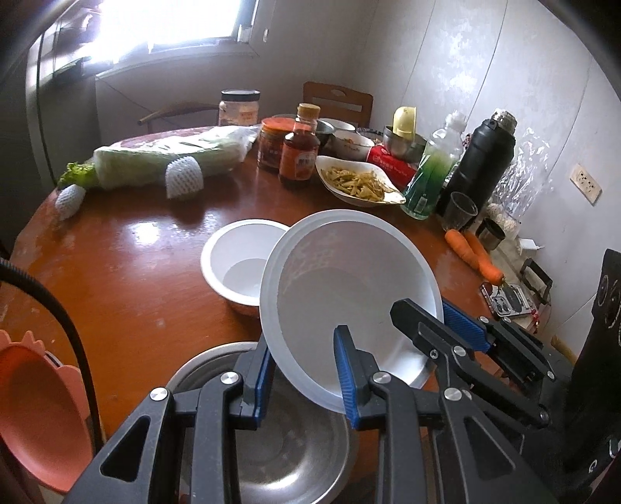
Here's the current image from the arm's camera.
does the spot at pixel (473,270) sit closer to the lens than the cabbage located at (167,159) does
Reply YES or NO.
NO
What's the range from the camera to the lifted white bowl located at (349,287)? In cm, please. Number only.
15.6
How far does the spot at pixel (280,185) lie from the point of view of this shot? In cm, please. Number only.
40.8
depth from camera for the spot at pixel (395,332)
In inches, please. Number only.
5.6
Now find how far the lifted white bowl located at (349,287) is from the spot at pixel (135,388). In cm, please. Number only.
21.2
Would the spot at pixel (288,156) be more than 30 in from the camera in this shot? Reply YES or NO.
NO
